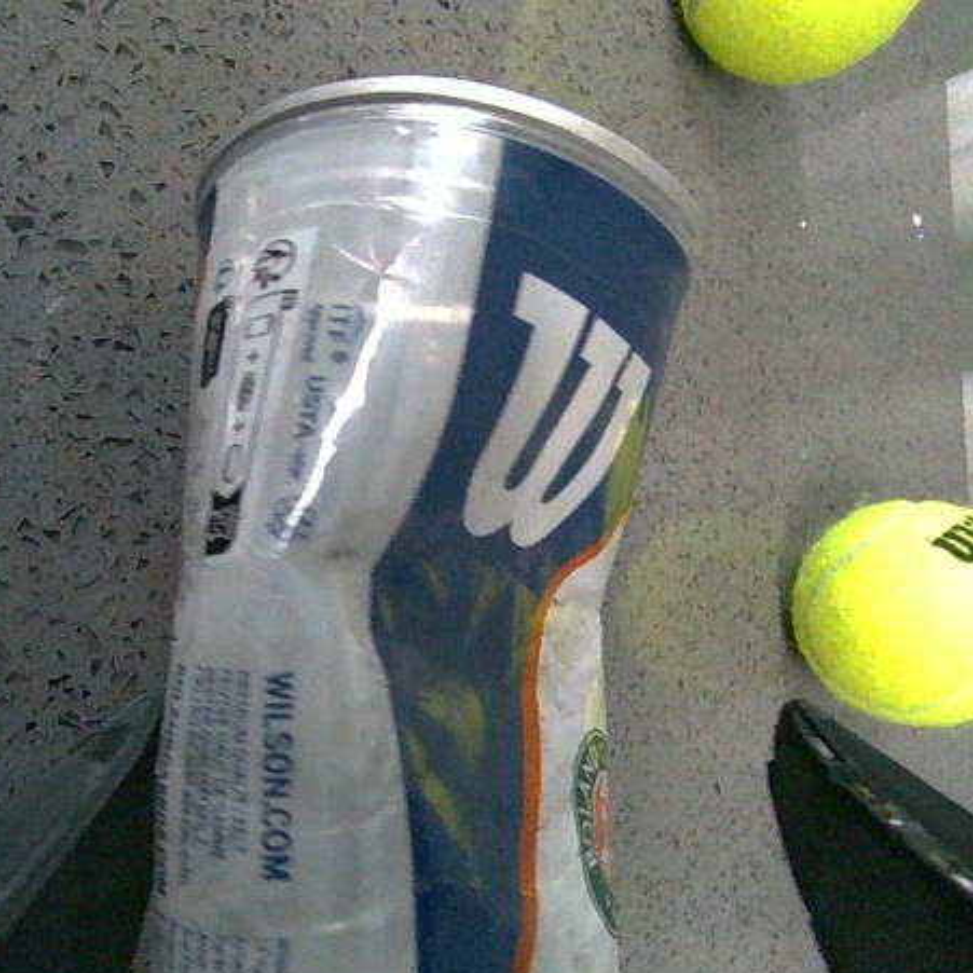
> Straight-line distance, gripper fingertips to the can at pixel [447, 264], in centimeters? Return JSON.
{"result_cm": 5.1}
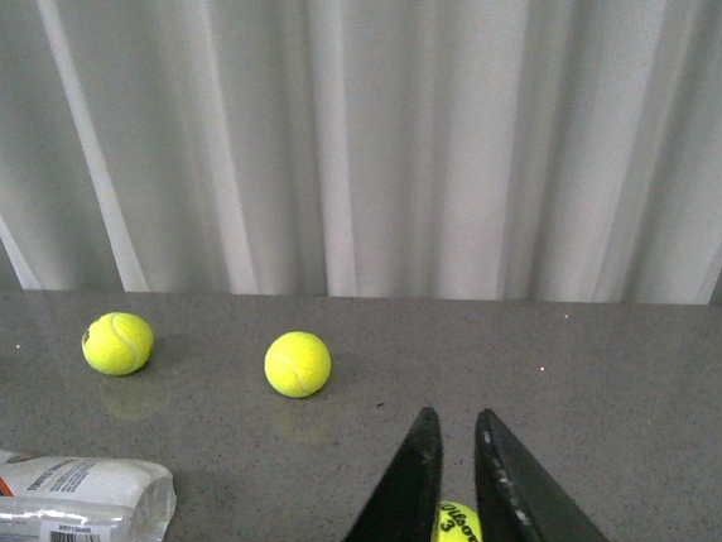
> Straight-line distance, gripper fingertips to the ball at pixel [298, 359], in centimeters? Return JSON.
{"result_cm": 41.3}
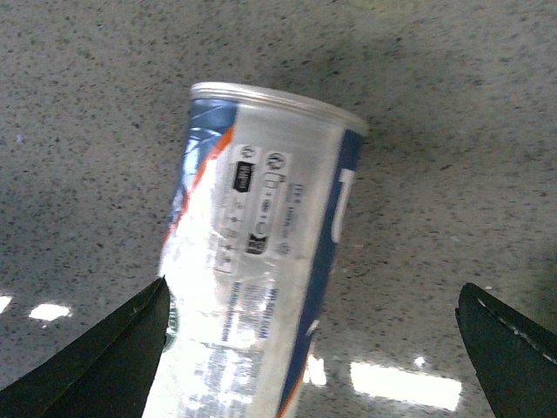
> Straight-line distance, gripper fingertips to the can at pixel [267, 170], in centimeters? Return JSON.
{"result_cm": 4.3}
